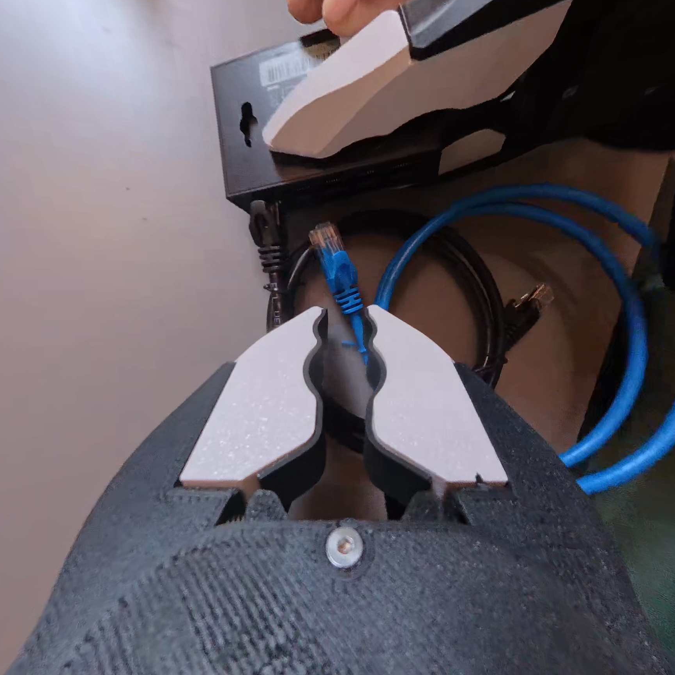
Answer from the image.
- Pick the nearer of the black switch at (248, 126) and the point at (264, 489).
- the point at (264, 489)
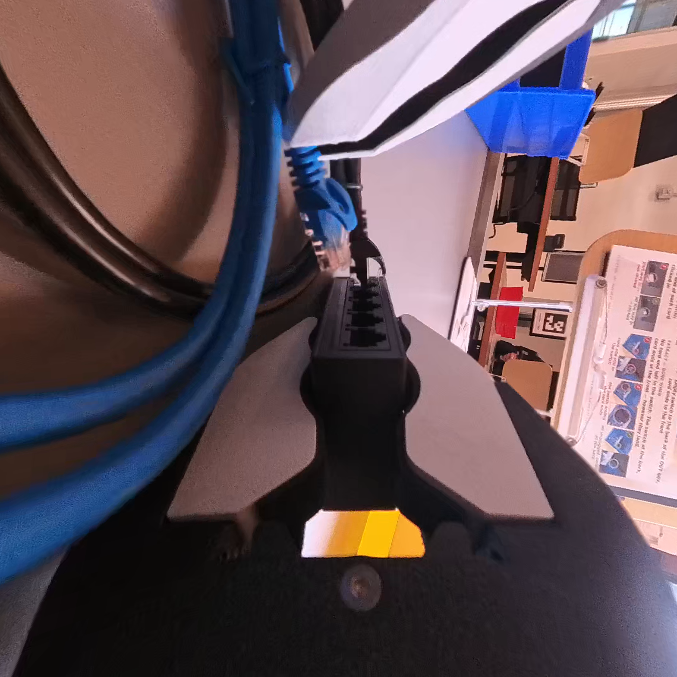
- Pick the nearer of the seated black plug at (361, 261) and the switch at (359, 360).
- the switch
